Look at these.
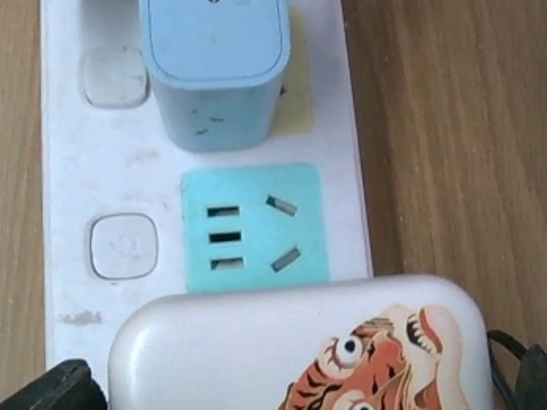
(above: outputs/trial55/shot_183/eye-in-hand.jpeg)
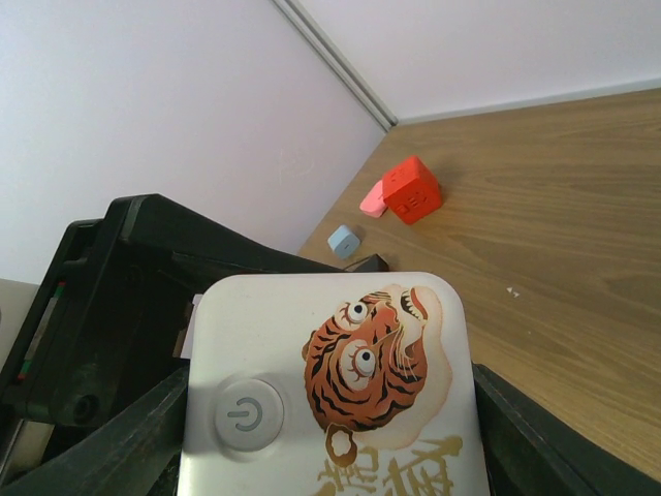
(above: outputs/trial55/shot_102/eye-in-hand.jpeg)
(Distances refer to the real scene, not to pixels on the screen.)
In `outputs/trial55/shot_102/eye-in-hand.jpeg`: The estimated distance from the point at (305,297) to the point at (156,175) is 27 in.
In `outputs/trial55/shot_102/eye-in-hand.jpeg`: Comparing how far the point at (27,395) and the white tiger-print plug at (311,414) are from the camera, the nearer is the white tiger-print plug at (311,414).
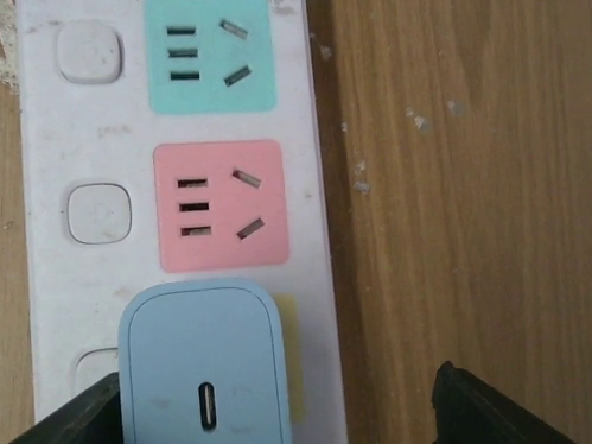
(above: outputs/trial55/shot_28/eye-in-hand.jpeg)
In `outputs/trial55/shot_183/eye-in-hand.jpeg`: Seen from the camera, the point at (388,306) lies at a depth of 4 in.
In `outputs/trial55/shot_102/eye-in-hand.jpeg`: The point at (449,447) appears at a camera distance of 3 in.
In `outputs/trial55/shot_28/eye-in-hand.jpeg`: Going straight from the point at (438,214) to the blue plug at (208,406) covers 5 in.
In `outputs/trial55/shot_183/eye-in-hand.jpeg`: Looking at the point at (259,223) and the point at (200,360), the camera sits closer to the point at (200,360).
